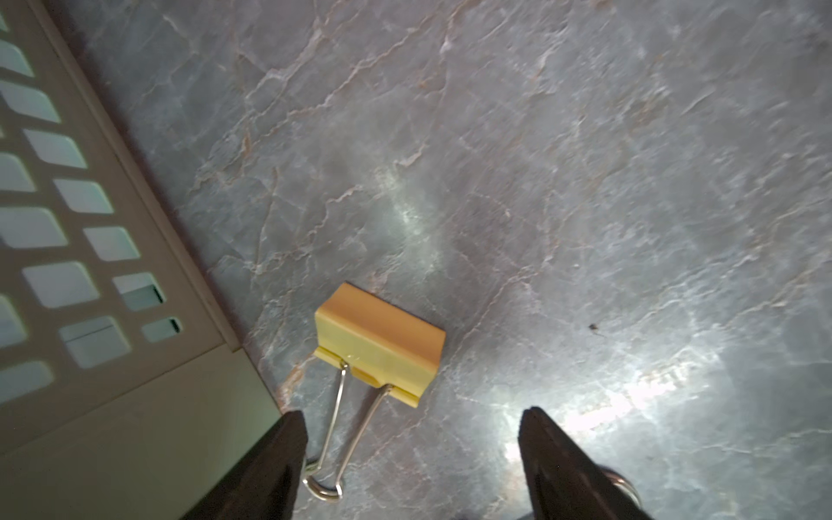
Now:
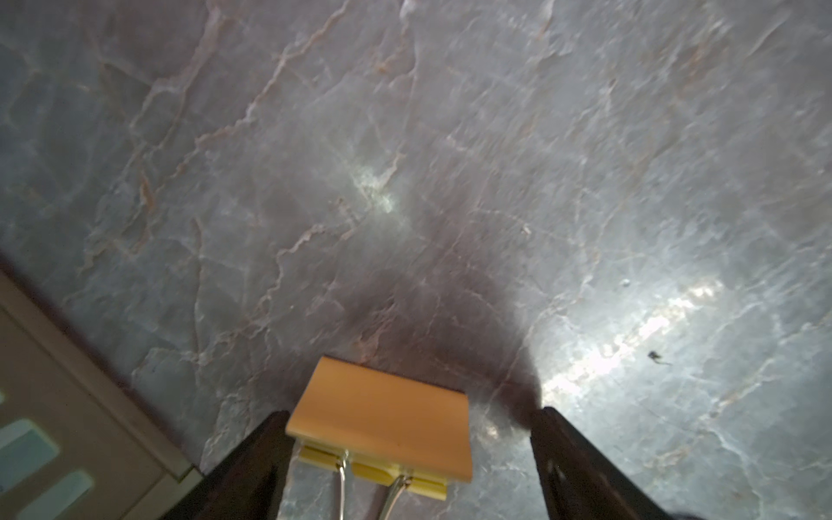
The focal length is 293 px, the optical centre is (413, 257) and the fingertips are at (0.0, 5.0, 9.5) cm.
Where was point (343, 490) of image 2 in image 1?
[340, 392]
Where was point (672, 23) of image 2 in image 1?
[629, 84]
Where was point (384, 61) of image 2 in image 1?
[424, 80]
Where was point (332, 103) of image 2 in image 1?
[384, 102]
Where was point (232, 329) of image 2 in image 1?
[284, 250]
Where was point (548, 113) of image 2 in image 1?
[533, 132]
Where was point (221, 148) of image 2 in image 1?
[303, 121]
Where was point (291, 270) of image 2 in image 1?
[334, 214]
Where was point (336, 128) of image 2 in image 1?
[383, 120]
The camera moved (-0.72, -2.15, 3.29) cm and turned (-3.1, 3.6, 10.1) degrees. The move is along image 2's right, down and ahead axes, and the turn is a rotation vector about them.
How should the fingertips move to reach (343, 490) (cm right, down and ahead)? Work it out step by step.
Match in image 1: (340, 392)
Lens distortion: small
With the camera's turn undone = (340, 392) rotated by (3.1, -3.6, -10.1) degrees = (346, 387)
Parallax in y = 387 - 490 = -103 px
Pixels from centre = 387 - 257 = 130 px
Depth = (focal length * move down - pixels from centre * move ahead) / parallax = (293 * (-2.15) - 130 * 3.29) / (-103) = (-629.95 - 427.7) / (-103) = -1057.65 / (-103) = 10.3 cm
Right of the camera ~ -2.5 cm
Down from the camera ~ 7.7 cm
From the fingertips = (right, down, depth) - fingertips = (-2.5, 7.7, 10.3) - (0.0, 5.0, 9.5) = (-2.5, 2.7, 0.8) cm
Between the fingers? no
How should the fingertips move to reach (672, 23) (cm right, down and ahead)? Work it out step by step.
Match in image 1: (629, 84)
Lens distortion: small
With the camera's turn undone = (629, 84) rotated by (3.1, -3.6, -10.1) degrees = (575, 36)
Parallax in x = 575 - 672 = -97 px
Pixels from centre = 575 - 413 = 162 px
Depth = (focal length * move right - pixels from centre * move ahead) / parallax = (293 * (-0.72) - 162 * 3.29) / (-97) = (-210.96 - 532.98) / (-97) = -743.94 / (-97) = 7.7 cm
Right of the camera ~ 6.8 cm
Down from the camera ~ -5.8 cm
From the fingertips = (right, down, depth) - fingertips = (6.8, -5.8, 7.7) - (0.0, 5.0, 9.5) = (6.8, -10.8, -1.8) cm
Between the fingers? no
